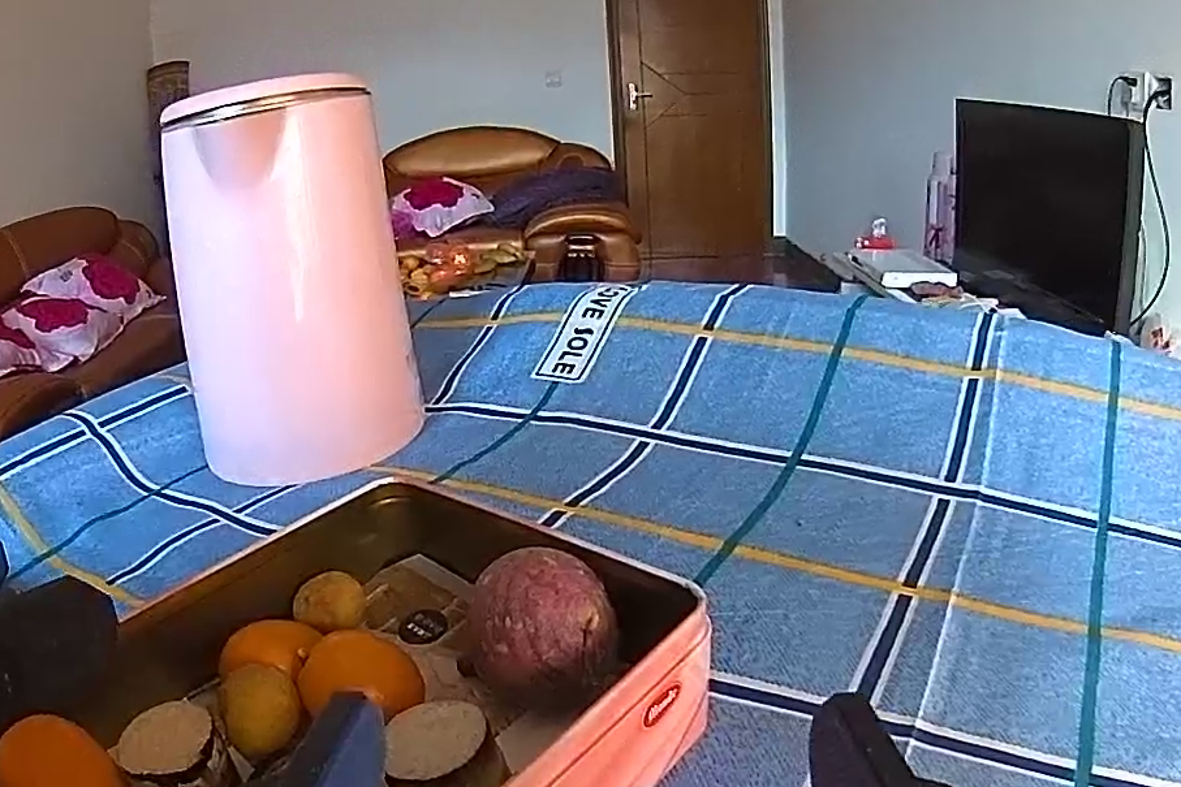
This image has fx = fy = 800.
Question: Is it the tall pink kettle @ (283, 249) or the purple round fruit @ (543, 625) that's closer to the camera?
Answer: The purple round fruit, by the look of it.

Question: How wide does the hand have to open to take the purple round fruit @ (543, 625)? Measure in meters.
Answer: 0.043 metres, roughly.

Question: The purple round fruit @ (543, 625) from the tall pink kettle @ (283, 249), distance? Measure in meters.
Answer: 0.259 metres

